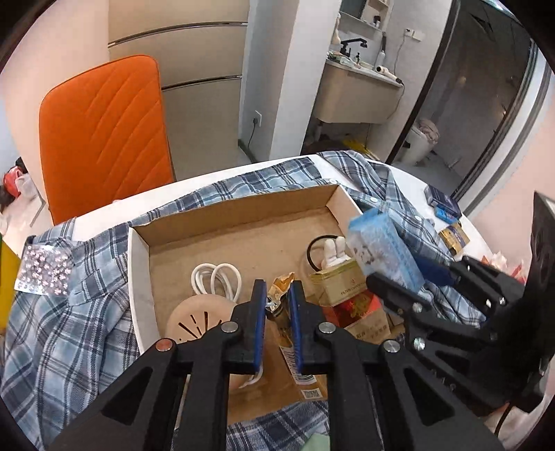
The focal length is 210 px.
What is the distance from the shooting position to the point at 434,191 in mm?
354

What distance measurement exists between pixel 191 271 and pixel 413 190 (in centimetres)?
42.9

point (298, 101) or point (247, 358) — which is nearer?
point (247, 358)

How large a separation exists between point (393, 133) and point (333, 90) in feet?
2.990

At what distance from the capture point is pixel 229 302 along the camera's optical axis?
5.99 inches

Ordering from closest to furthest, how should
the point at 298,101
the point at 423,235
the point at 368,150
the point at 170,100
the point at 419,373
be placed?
1. the point at 419,373
2. the point at 423,235
3. the point at 170,100
4. the point at 298,101
5. the point at 368,150

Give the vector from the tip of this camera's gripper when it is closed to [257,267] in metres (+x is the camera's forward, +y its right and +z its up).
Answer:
(0.085, -0.019, -0.002)

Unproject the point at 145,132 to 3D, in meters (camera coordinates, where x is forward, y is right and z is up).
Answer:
(0.320, -0.252, 0.191)

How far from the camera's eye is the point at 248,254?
8.71 inches

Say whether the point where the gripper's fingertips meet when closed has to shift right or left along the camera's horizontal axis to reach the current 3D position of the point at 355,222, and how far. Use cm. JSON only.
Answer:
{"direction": "right", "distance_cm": 6.1}

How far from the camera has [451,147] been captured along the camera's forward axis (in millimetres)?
2240

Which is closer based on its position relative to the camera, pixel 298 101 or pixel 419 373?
pixel 419 373

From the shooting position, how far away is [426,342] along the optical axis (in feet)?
0.263

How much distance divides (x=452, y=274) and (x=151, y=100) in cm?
49.1

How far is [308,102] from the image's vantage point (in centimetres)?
103.8

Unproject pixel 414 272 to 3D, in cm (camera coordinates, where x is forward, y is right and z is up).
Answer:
(14.5, 11.2, -3.3)

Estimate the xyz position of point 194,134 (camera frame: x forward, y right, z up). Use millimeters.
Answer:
(820, -360, 426)

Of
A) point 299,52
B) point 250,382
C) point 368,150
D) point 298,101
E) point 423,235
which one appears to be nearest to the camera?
point 250,382

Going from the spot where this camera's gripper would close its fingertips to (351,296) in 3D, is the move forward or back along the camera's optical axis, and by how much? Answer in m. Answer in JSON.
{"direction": "forward", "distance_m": 0.038}

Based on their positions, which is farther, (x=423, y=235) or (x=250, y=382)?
(x=423, y=235)

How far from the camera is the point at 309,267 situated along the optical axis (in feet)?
0.741

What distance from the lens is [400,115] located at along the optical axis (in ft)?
4.709

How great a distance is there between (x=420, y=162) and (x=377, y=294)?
9.248 feet

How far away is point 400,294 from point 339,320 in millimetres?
58

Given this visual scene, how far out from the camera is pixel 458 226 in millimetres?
300

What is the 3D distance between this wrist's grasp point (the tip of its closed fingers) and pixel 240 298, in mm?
77

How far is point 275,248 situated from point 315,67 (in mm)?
1095
